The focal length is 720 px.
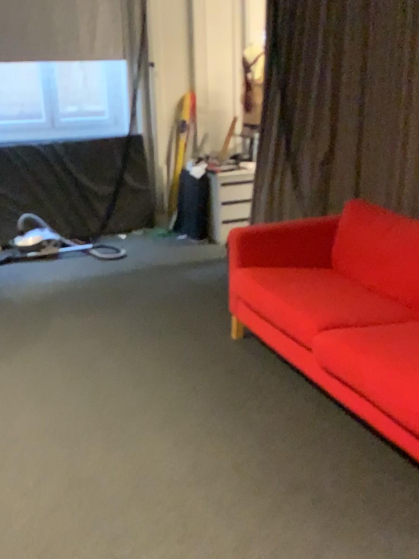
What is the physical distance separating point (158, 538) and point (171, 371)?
53.7 inches

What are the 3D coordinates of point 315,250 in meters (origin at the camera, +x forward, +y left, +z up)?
(4.02, -0.59, 0.16)

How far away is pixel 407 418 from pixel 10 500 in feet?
4.73

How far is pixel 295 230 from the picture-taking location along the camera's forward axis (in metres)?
4.02

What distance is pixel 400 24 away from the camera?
3.99 meters

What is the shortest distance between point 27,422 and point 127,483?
711mm

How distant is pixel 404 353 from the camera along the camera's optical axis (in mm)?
2699

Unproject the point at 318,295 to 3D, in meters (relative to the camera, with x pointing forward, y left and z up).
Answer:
(3.45, -0.53, -0.08)

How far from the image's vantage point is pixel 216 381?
3.53 meters

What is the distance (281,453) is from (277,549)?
1.95 feet

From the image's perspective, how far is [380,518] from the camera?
2.42 meters

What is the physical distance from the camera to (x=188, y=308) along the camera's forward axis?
456cm

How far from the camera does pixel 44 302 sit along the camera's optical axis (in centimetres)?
471

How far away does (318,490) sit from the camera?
2.59 meters

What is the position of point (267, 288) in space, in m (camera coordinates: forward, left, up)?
(3.61, -0.29, -0.05)

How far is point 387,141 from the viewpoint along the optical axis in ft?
13.9
